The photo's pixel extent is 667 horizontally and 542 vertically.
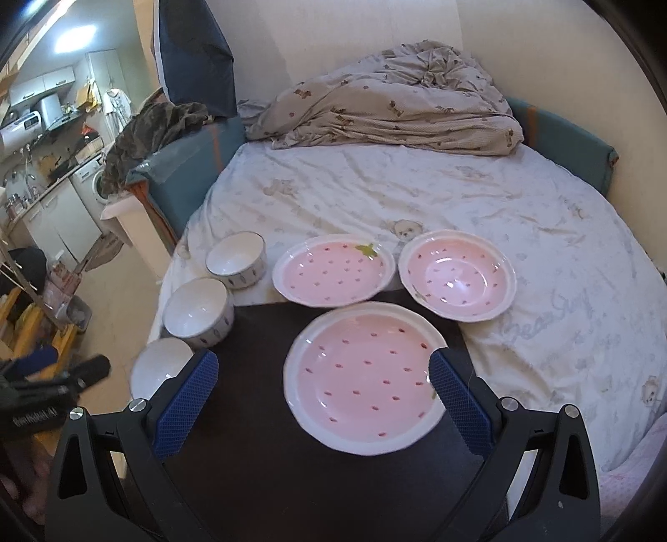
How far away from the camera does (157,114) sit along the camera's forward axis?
0.58 metres

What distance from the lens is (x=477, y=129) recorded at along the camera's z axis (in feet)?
2.31

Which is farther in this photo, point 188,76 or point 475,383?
point 188,76

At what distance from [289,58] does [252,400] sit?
170.1 centimetres

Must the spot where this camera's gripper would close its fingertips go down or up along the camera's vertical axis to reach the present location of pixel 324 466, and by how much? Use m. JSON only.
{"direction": "down", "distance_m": 0.170}

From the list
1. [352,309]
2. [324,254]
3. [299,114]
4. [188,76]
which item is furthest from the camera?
[299,114]

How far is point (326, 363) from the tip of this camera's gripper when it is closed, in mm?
200

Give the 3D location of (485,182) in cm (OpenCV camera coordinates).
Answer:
(45.2, -26.5, 58.2)

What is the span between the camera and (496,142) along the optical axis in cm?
68.2

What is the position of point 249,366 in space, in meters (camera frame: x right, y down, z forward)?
(-0.102, 0.123, 0.332)

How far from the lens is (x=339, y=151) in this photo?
2.898ft

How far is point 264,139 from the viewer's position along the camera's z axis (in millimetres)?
1148

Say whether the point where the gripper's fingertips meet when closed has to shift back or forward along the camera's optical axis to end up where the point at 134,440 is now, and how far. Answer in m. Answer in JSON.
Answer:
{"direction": "back", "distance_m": 0.084}

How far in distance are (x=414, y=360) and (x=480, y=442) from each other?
0.830ft

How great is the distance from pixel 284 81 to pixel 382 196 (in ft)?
4.13

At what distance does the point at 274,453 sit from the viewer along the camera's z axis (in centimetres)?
24.1

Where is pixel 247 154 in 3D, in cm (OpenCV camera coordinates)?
(-33.4, -54.4, 101.0)

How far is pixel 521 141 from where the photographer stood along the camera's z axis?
0.65m

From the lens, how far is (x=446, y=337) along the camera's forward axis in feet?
1.05

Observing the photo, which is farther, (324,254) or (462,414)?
(324,254)

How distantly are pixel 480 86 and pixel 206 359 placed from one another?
4.838 ft

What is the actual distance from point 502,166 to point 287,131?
0.94m

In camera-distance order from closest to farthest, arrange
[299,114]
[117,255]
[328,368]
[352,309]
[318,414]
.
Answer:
[318,414], [328,368], [352,309], [299,114], [117,255]

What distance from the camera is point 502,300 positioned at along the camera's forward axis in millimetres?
314

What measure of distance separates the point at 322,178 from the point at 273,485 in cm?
71.7

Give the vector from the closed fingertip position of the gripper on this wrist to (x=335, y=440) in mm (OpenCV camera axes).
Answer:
(11, 129, 95)

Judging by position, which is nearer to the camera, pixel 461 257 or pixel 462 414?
pixel 462 414
